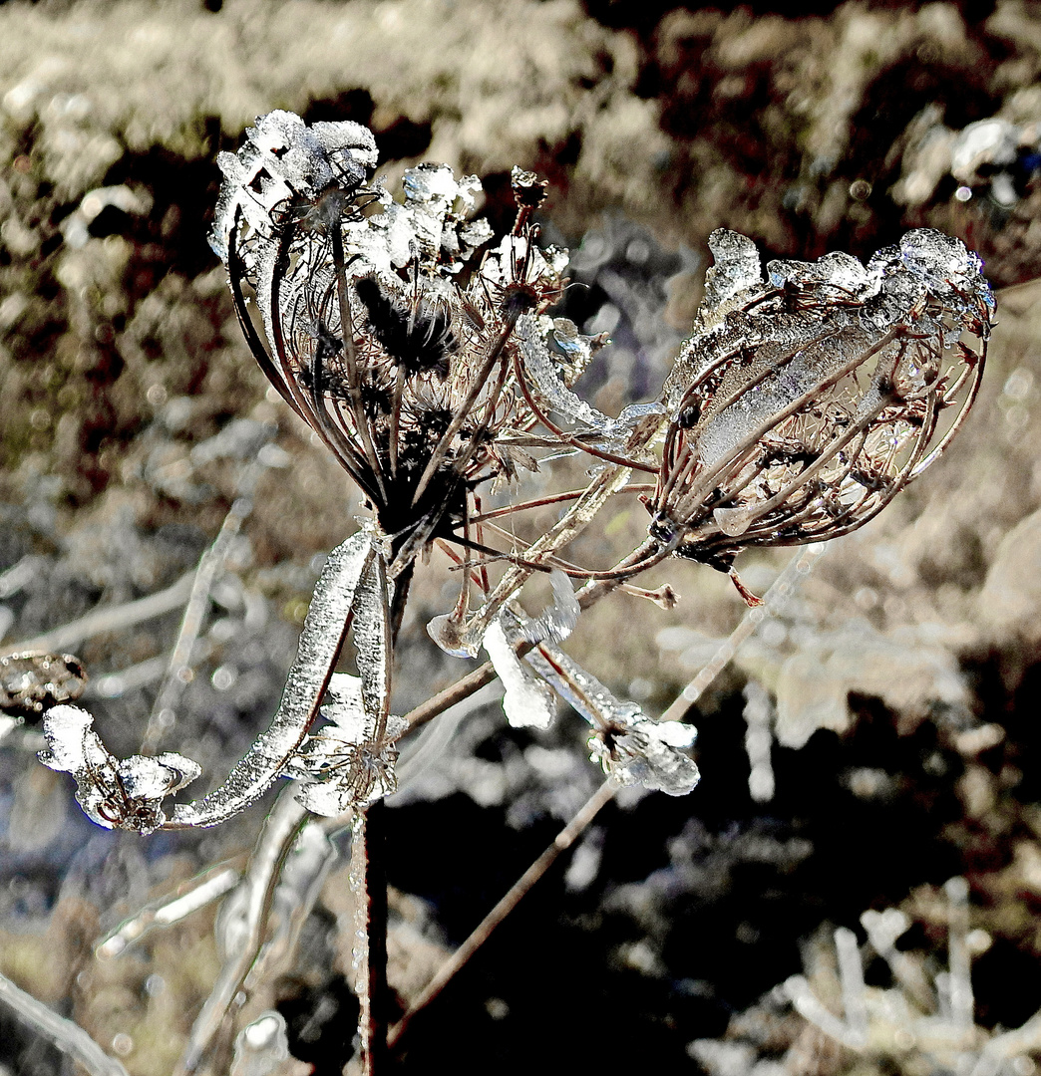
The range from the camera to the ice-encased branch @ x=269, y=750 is 10.1 cm.
